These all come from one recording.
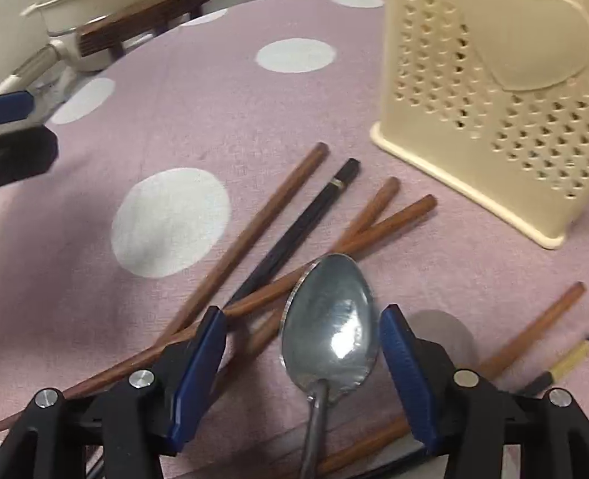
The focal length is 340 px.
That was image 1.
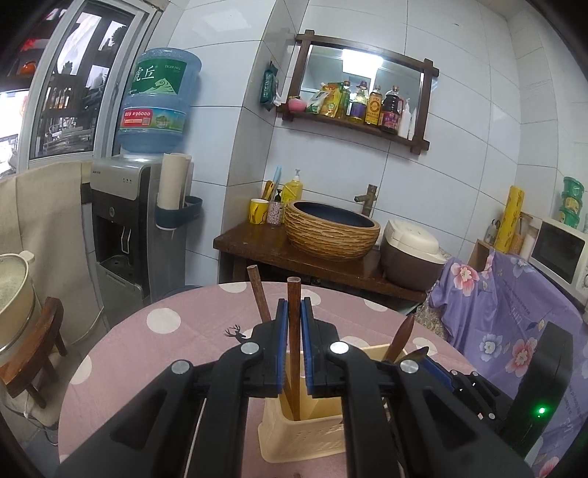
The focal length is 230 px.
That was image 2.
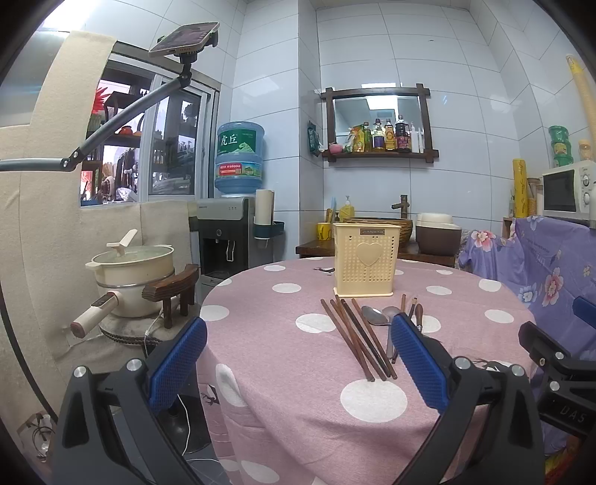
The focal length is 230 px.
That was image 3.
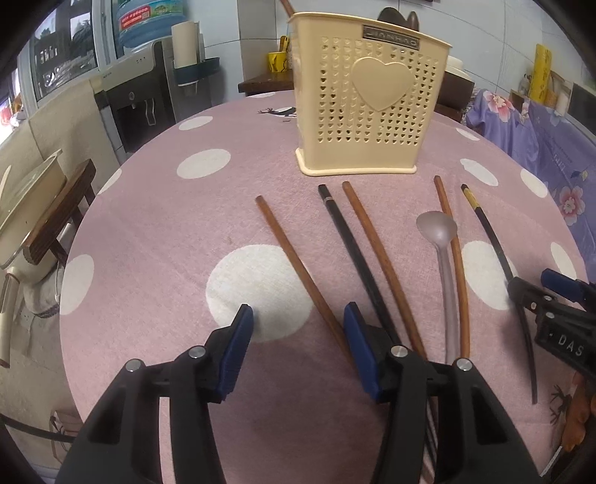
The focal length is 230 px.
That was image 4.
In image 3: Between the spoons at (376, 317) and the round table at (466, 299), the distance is 26.3 cm.
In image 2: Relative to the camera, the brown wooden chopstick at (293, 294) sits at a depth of 12.3 cm.
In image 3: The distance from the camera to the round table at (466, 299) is 41.9 cm.
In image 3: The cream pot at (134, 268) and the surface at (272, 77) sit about 134.4 cm from each other.
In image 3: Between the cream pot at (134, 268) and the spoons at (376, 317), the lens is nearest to the spoons.
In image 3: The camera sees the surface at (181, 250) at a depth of 108.8 cm.
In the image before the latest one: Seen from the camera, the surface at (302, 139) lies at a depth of 118.5 cm.
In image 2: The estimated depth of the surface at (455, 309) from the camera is 64.0 cm.
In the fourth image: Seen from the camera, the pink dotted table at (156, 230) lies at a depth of 17.5 cm.
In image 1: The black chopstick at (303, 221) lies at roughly 16.4 cm from the camera.
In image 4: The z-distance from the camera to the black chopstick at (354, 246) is 15.7 cm.
